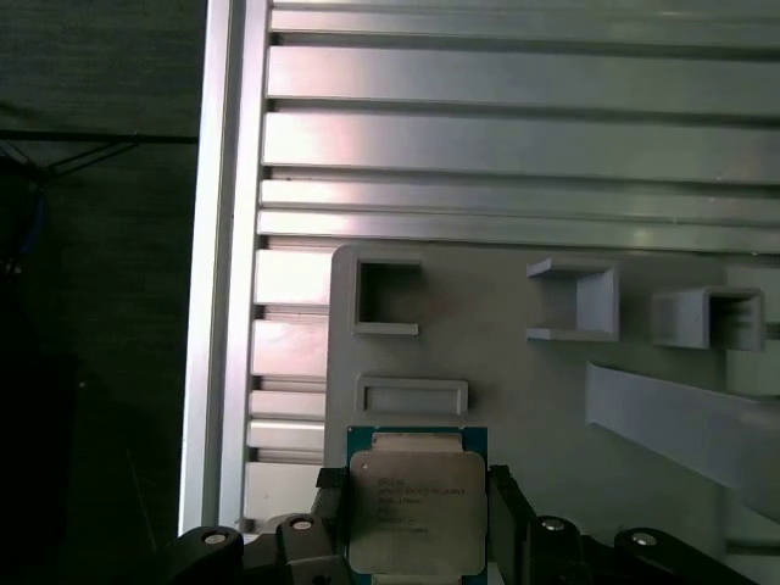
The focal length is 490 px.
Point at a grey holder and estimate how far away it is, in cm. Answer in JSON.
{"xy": [586, 283], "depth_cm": 25.1}
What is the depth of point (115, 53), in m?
1.178
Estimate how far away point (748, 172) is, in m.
0.272
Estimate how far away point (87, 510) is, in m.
1.102
